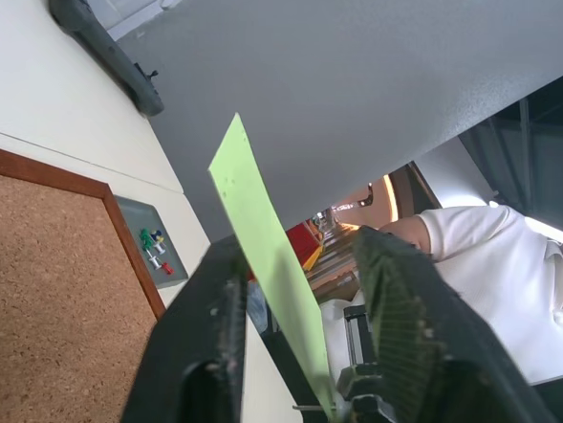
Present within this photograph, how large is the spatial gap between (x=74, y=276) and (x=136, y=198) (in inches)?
7.83

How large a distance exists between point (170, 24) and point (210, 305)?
72.0 cm

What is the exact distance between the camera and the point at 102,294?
0.782 feet

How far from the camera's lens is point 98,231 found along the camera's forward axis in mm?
274

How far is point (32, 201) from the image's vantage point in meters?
0.22

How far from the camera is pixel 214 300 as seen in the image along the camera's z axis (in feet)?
0.22

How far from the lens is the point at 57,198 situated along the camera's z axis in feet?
0.81

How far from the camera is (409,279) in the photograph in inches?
2.79

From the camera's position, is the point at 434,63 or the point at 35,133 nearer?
the point at 35,133

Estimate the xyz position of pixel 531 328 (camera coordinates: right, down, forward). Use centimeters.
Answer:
(44.4, 20.8, 67.0)

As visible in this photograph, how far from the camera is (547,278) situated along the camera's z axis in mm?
707

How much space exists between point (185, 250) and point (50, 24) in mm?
316

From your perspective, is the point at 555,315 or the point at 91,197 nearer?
the point at 91,197

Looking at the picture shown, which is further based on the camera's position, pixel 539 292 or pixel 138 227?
pixel 539 292

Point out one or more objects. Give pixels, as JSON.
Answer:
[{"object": "green note", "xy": [266, 257]}]

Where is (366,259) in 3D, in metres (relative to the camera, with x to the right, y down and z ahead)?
(0.020, 0.011, 0.089)

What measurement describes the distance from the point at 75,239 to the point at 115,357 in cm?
8.0

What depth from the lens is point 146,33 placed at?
0.67m
